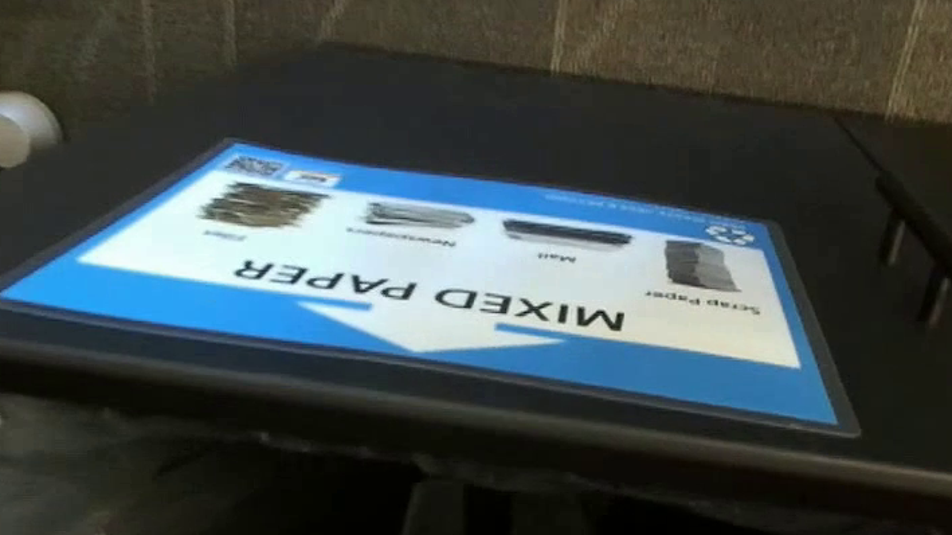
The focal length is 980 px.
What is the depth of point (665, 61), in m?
0.834
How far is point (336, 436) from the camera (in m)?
0.311
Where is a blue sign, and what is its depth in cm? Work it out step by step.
Location: (588, 292)
Endpoints: (105, 222), (816, 328)
Span in pixels = sqrt((816 - 105)^2 + (328 - 222)^2) = 719 px
Actual span: about 28.9 cm
Distance from the camera = focal length * actual span / span in pixels = 980 * 28.9 / 719 = 39.4 cm
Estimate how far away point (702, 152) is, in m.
0.633
